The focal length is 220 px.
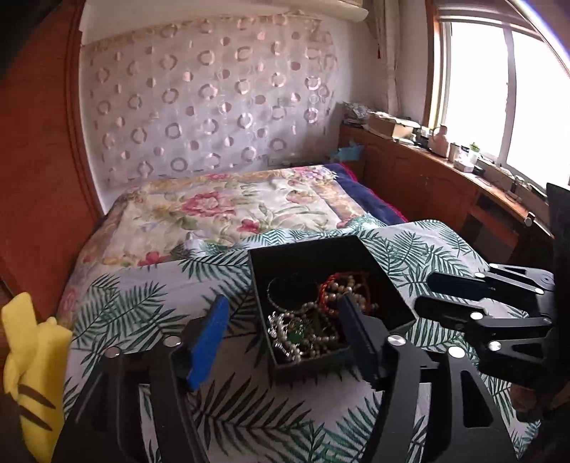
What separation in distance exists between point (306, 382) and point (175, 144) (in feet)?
6.560

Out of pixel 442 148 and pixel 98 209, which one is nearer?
pixel 98 209

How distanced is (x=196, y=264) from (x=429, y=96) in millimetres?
2108

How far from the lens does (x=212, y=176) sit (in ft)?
4.143

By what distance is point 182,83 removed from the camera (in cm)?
130.8

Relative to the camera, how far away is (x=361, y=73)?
1.645 meters

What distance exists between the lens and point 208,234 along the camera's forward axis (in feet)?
2.614

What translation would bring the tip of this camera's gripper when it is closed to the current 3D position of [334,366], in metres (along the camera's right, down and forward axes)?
(0.044, 0.073, 0.034)

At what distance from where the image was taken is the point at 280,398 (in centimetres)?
15.6

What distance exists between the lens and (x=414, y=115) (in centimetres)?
149.2

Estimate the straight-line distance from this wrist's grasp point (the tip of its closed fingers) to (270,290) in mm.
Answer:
114

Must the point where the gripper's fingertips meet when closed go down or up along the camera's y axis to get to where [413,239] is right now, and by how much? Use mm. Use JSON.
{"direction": "up", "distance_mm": 40}

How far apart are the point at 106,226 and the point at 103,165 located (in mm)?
1222

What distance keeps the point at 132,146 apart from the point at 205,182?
3.396ft

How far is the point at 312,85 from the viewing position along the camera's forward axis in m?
1.629

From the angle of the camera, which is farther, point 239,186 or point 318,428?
point 239,186

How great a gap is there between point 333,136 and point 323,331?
2.204m

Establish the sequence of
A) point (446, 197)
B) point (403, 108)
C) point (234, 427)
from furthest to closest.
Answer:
1. point (403, 108)
2. point (446, 197)
3. point (234, 427)

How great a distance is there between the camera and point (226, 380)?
16.7cm

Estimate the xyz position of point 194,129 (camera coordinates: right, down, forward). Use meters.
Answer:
(-0.778, -0.971, 1.597)

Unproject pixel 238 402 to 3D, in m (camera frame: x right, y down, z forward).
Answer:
(-0.040, 0.140, 0.151)

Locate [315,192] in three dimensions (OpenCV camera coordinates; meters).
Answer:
(0.165, -0.264, 1.132)

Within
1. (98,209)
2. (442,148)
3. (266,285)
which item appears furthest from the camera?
(442,148)

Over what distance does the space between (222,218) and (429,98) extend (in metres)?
1.914

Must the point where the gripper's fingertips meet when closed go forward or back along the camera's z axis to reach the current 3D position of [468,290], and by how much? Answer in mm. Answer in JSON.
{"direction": "back", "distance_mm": 24}

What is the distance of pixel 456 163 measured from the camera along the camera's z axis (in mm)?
1020

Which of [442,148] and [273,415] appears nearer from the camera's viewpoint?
[273,415]
